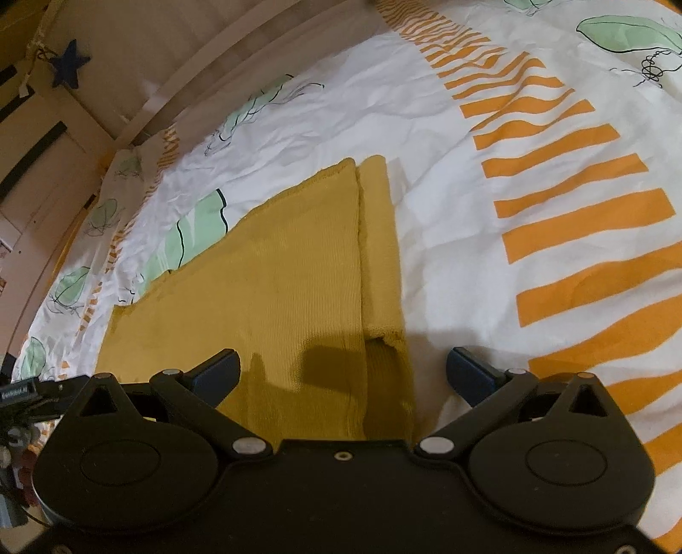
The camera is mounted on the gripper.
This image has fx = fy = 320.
Prompt: How much farther away does point (304, 285) sit than point (298, 429)? Round it.
Response: Around 0.05 m

Prompt: Depth reading at point (417, 314)? Round it.
Response: Around 0.14 m

Prompt: What's the range from the camera to point (96, 242)? Round it.
Response: Around 0.69 m

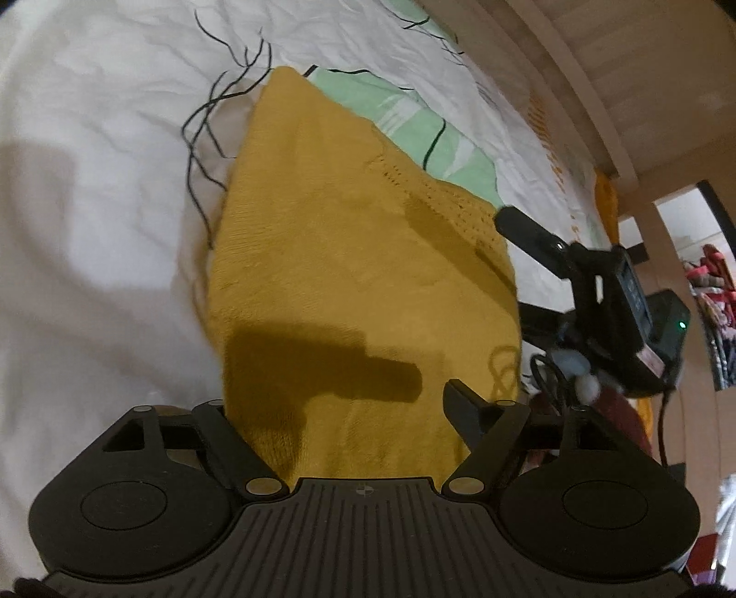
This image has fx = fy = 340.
Prompt: How much farther away does point (649, 349) sit than point (70, 330)? Round it.
Response: Around 0.06 m

Prompt: Depth reading at point (483, 472)? Round it.
Response: Around 0.06 m

Prompt: What's the range from the camera to point (86, 185)? Round it.
Response: Around 0.09 m

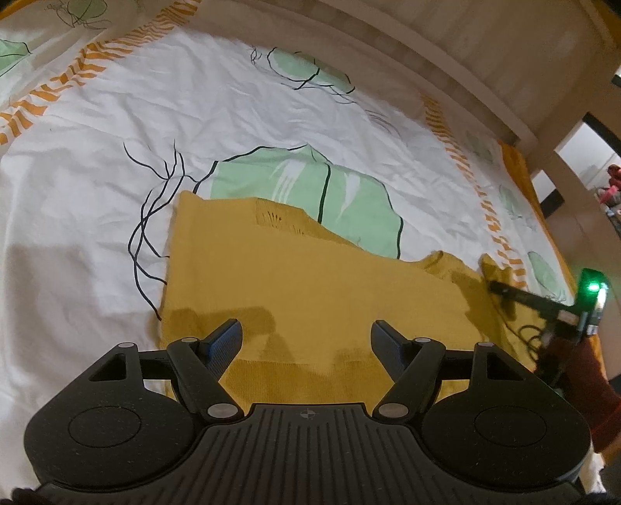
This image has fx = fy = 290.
Prompt: How much farther away does point (443, 56) sit than point (153, 56)? Round it.
Response: Around 0.37 m

Prompt: Depth reading at point (507, 153)? Round it.
Response: Around 0.84 m

Prompt: What's the range from the camera to point (186, 481)? Round it.
Response: Around 0.04 m

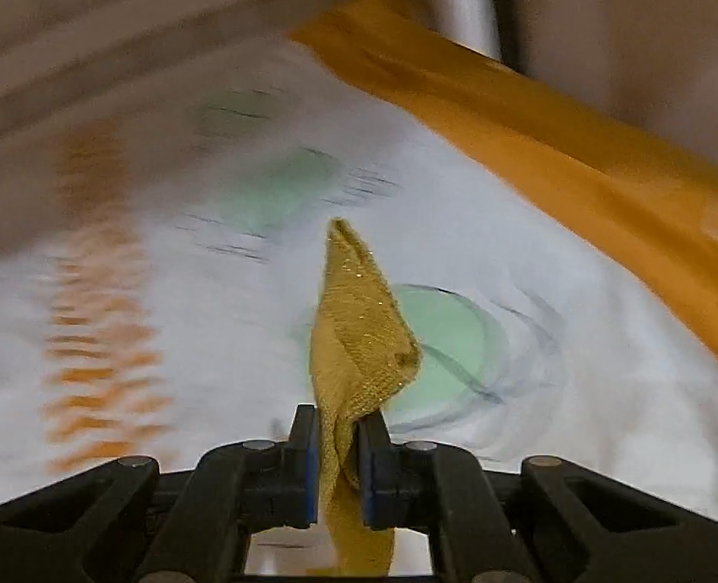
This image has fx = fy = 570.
Prompt: Depth reading at point (713, 570)? Round it.
Response: Around 0.05 m

Prompt: What's the range from the camera to point (695, 325)? Round it.
Response: Around 0.28 m

